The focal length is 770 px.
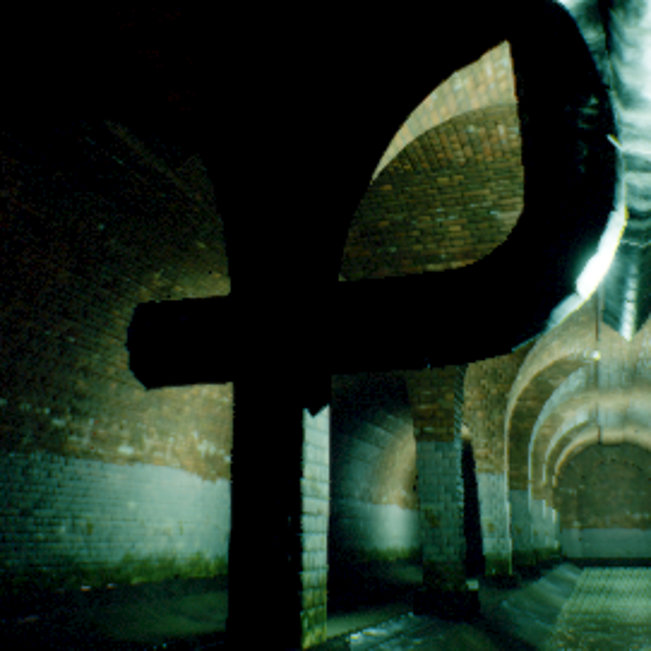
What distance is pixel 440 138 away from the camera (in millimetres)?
7264

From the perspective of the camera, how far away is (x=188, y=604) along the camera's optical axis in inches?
486

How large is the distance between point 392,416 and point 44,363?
46.2 ft

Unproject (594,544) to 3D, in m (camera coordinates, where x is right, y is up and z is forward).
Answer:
(10.73, -8.45, 31.40)

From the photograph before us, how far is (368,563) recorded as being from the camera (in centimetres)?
2278

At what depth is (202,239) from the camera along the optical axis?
9.52m

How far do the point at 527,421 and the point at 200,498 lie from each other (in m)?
8.24

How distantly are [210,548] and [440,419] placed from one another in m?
6.47

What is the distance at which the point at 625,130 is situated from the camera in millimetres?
5350

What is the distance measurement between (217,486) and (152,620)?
3.56 m

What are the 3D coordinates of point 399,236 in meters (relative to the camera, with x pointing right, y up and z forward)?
(0.87, 1.07, 8.78)

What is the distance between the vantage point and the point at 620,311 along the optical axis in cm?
992

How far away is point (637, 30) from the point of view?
4.20m

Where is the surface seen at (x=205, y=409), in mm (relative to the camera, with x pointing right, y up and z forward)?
(-2074, -1371, 13721)

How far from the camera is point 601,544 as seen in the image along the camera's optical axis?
31.3m

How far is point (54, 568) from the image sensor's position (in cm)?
1002

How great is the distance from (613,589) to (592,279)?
729 inches
